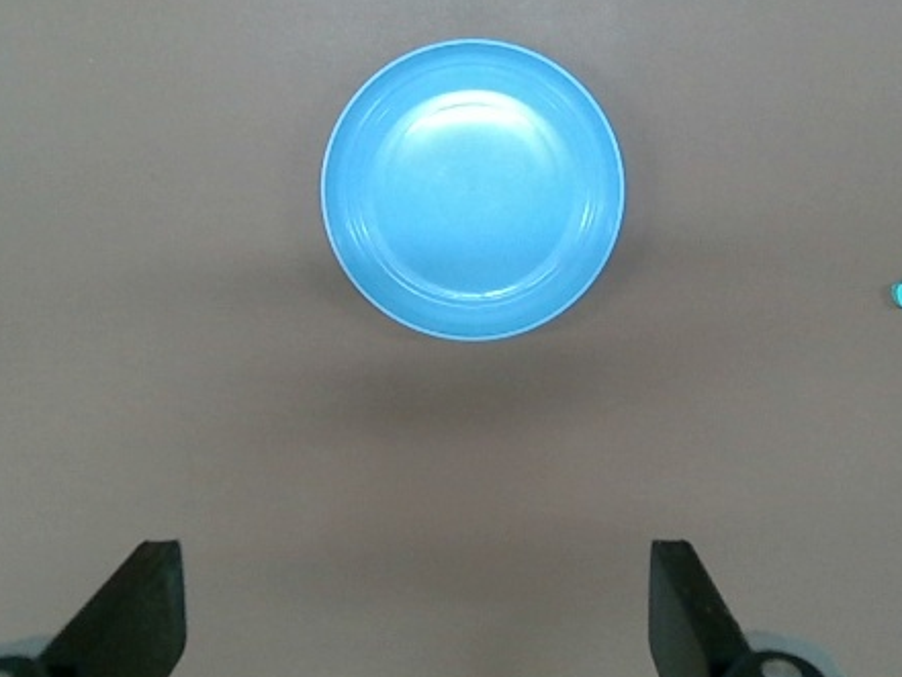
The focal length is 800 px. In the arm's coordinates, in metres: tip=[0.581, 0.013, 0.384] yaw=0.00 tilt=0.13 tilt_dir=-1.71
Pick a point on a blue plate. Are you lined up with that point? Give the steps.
Blue plate: pixel (473, 187)
Going straight down, the gripper lands at: (462, 228)
Offset right in the picture ≈ 0.007 m
Offset up in the picture ≈ 0.028 m
Picture right, in the arm's axes = (cos(yaw), sin(yaw)) = (cos(0.00), sin(0.00)) = (1.000, 0.000)
Picture up, in the arm's axes = (-sin(yaw), cos(yaw)) = (0.000, 1.000)
Move = offset right × picture right + offset up × picture up = 0.007 × (1.000, 0.000) + 0.028 × (0.000, 1.000) = (0.007, 0.028) m
New position = tip + move = (0.581, 0.013) + (0.007, 0.028) = (0.588, 0.041) m
Length of the move = √(0.007² + 0.028²) = 0.029 m
Lined up (within 0.02 m)? 0.029 ≥ 0.02, so no
